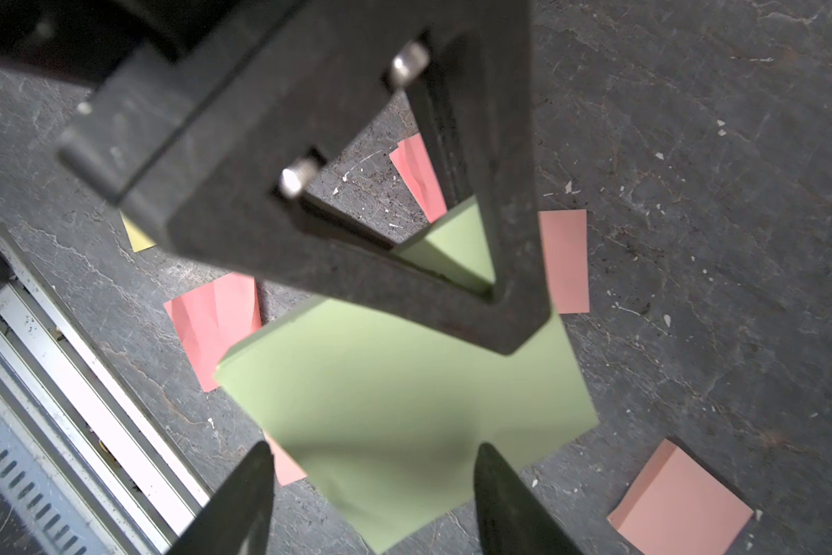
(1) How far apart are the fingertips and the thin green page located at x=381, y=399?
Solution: 2 centimeters
